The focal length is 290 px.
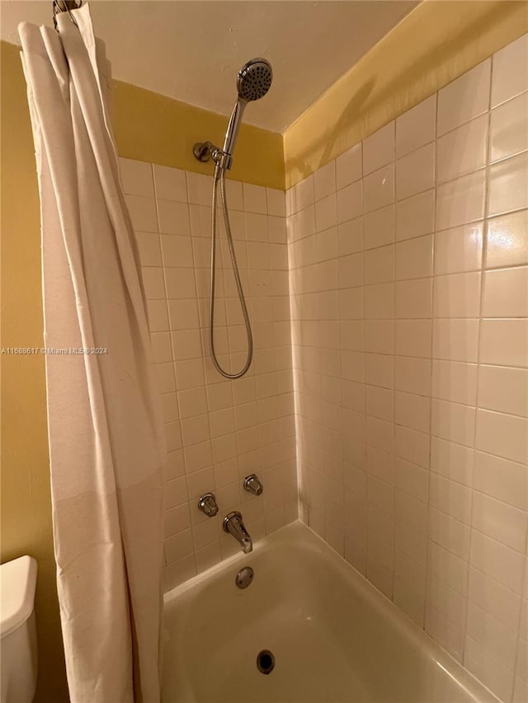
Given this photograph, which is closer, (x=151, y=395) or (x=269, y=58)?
(x=151, y=395)

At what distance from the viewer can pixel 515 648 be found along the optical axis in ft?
2.43

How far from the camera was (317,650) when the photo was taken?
3.86ft

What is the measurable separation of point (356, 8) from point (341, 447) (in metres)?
1.33

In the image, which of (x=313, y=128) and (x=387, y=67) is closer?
(x=387, y=67)

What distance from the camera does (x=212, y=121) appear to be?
3.55 ft

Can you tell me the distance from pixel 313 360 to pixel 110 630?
1002mm

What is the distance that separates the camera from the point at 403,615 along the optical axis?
1003 mm

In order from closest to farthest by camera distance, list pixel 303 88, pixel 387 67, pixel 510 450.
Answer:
pixel 510 450, pixel 387 67, pixel 303 88

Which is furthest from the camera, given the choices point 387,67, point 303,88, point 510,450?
point 303,88

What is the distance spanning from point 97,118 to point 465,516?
51.5 inches

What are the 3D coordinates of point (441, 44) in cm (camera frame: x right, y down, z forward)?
(44, -76, 73)

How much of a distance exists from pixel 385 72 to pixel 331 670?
202 centimetres

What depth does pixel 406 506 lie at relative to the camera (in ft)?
3.12

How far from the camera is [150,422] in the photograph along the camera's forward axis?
730mm

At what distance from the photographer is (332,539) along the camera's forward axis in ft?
4.20

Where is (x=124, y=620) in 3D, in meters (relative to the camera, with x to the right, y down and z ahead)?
(-0.33, 0.64, 0.70)

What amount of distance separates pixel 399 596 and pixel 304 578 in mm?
446

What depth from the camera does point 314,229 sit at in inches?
45.1

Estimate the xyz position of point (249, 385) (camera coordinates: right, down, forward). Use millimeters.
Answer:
(-61, 144, 1255)

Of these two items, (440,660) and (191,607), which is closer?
(440,660)

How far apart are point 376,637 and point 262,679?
0.48m

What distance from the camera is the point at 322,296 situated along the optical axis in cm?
116
